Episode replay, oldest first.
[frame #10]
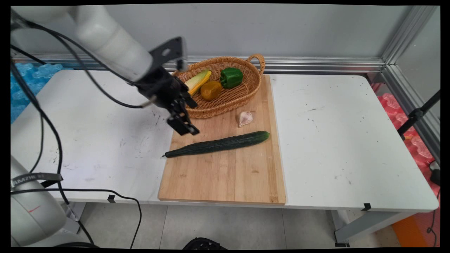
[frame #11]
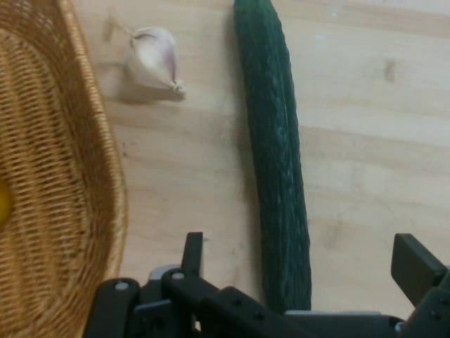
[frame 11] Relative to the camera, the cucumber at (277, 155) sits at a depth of 320 mm.
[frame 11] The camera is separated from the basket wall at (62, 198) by 339 mm.
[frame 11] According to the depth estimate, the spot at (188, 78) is 367 mm from the camera.
